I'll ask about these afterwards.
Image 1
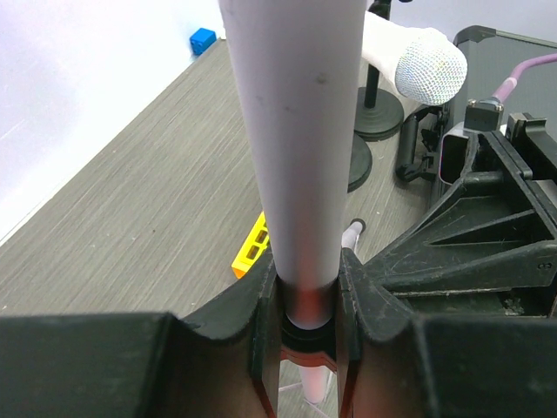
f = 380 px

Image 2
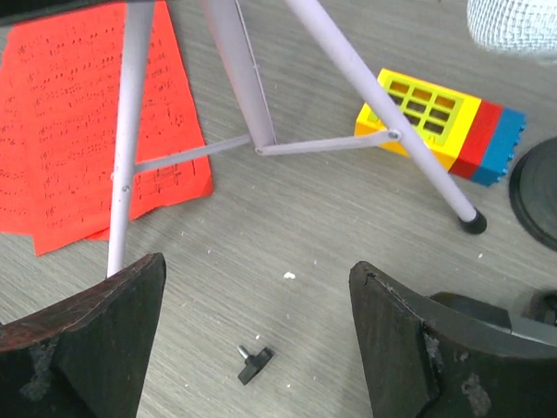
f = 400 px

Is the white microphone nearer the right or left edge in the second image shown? right
